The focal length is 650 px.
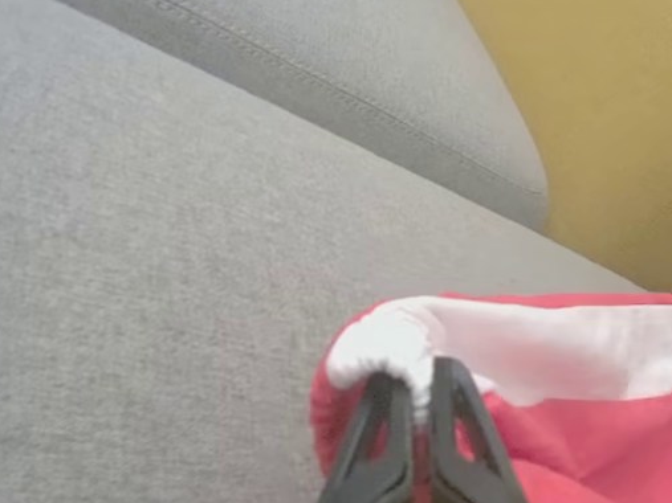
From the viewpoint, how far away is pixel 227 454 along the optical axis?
161mm

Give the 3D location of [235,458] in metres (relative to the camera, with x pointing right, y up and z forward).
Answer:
(-0.025, -0.052, 0.161)

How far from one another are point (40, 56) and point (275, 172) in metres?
0.090

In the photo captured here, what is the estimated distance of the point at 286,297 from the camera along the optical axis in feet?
0.707

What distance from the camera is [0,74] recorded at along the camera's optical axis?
0.726ft

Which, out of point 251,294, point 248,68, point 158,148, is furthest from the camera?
point 248,68

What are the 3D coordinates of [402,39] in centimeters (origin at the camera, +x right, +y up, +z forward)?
(5.8, 18.2, 57.7)

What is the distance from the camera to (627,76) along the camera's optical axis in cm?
67.6

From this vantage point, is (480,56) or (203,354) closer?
(203,354)

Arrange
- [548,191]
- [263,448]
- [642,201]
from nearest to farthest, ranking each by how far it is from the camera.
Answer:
1. [263,448]
2. [642,201]
3. [548,191]

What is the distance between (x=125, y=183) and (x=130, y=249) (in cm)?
3.0

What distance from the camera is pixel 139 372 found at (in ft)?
0.540

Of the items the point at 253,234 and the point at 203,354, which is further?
the point at 253,234

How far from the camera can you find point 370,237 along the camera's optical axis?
277mm

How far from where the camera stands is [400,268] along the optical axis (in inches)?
10.71

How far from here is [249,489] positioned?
6.19 inches

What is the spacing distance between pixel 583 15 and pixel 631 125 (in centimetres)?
17.8

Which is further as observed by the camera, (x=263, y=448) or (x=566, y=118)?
(x=566, y=118)

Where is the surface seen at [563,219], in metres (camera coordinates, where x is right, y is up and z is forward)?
(0.248, 0.036, 0.693)

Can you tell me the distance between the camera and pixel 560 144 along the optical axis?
2.368 ft

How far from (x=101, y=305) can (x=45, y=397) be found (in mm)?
32

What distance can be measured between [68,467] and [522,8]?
84.9cm

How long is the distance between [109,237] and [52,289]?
28 mm
